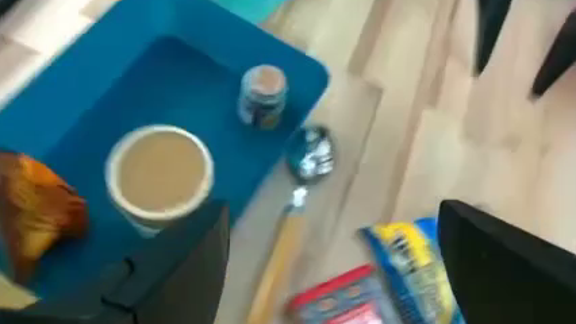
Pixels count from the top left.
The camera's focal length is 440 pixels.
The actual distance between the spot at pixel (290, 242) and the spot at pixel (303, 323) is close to 7.1 centimetres.
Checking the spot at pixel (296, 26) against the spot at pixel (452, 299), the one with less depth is the spot at pixel (452, 299).
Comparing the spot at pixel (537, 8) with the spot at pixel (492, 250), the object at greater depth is the spot at pixel (537, 8).
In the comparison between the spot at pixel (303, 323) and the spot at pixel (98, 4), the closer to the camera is the spot at pixel (303, 323).
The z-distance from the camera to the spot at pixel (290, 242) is 36.2 centimetres.
